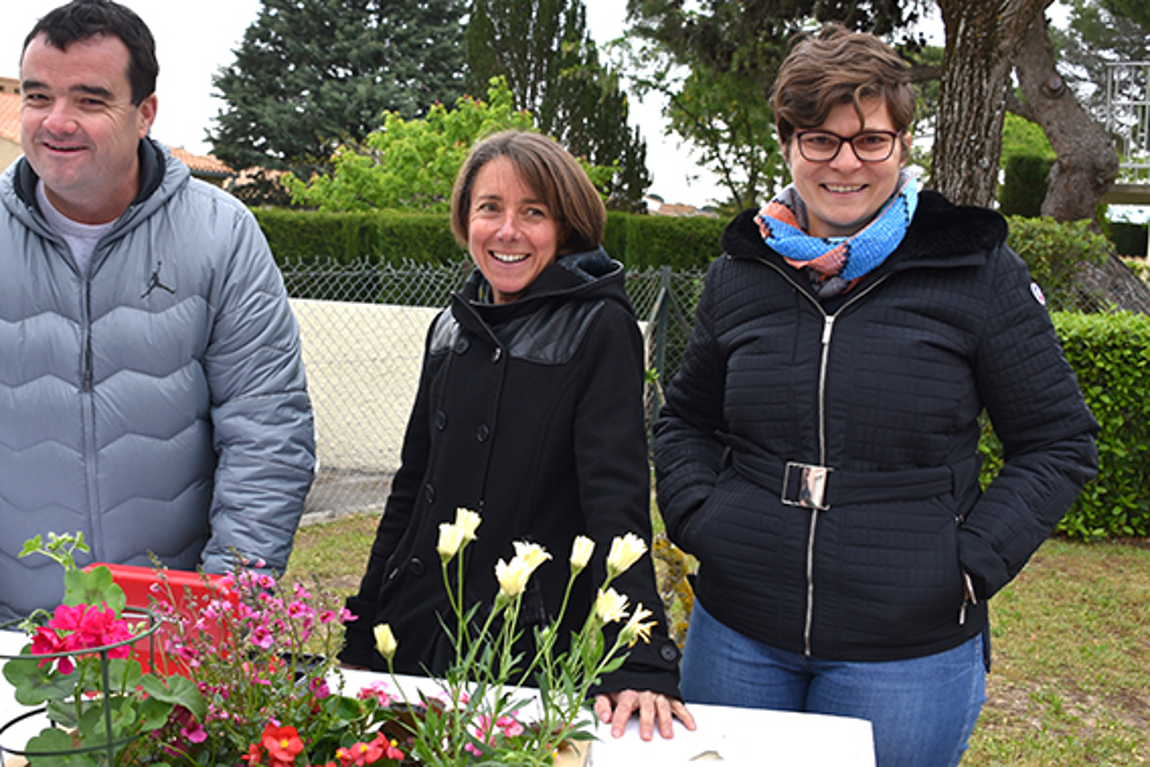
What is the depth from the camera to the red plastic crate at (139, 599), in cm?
144.8
